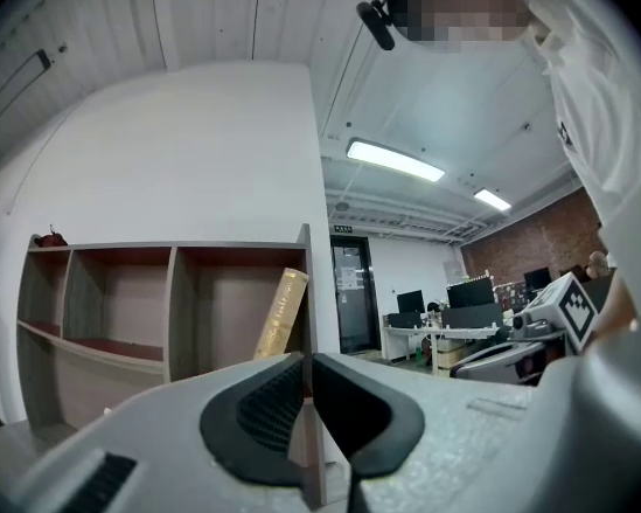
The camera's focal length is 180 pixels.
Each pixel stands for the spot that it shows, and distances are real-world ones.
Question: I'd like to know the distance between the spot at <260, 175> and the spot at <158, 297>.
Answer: approximately 459 mm

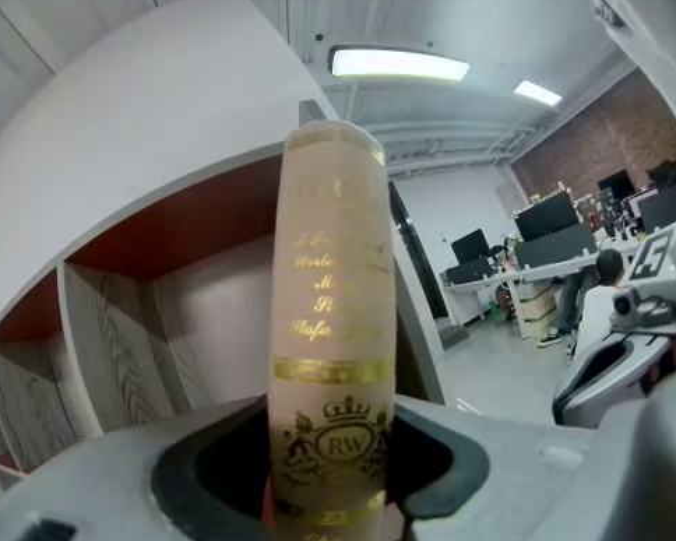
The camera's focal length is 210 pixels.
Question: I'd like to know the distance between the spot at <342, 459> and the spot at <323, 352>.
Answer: approximately 41 mm

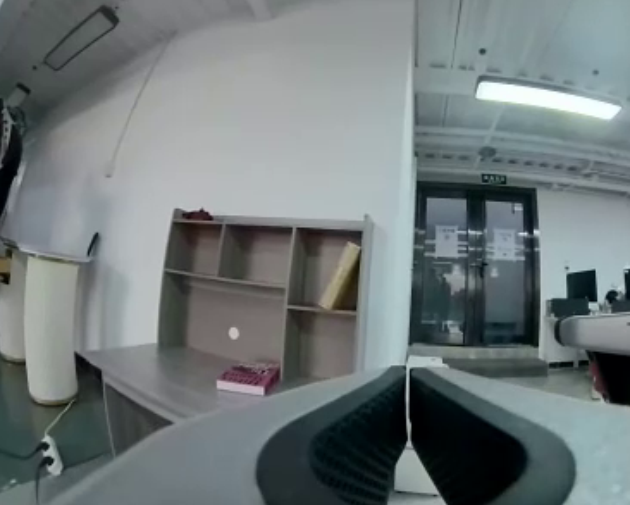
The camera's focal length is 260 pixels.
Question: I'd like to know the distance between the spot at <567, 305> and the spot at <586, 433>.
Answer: approximately 3497 mm

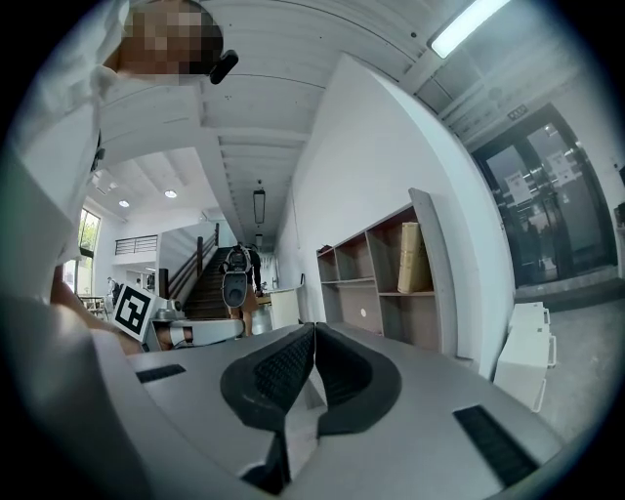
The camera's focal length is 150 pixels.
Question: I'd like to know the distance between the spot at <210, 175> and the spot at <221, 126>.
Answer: approximately 791 mm

